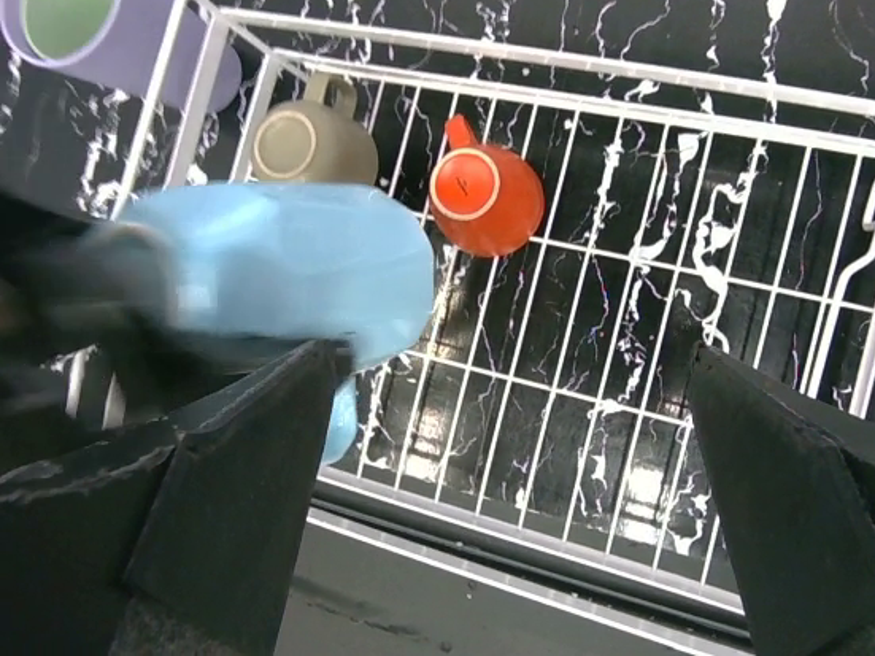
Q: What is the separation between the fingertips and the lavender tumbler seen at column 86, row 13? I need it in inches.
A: Around 16.7in, I'd say.
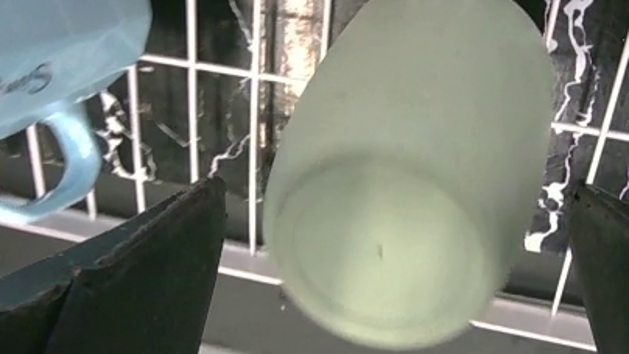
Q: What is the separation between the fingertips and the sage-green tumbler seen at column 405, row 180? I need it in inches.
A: Around 1.3in, I'd say.
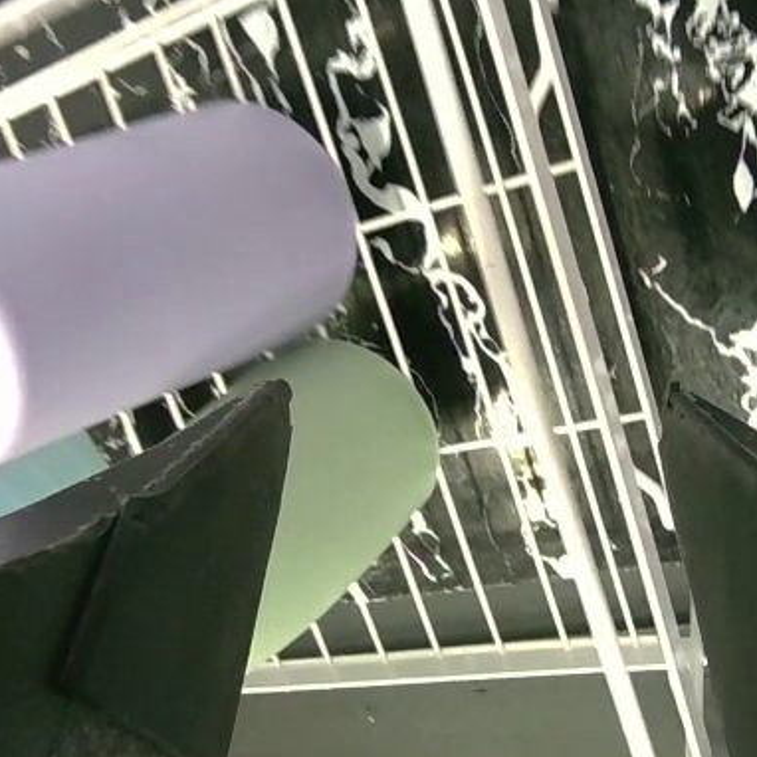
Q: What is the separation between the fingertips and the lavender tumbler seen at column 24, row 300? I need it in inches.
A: Around 3.6in, I'd say.
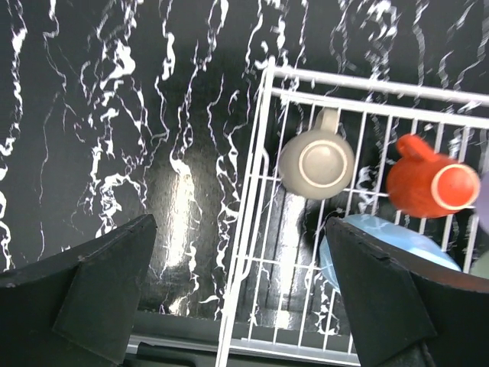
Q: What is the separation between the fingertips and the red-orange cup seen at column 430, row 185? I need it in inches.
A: Around 7.3in, I'd say.
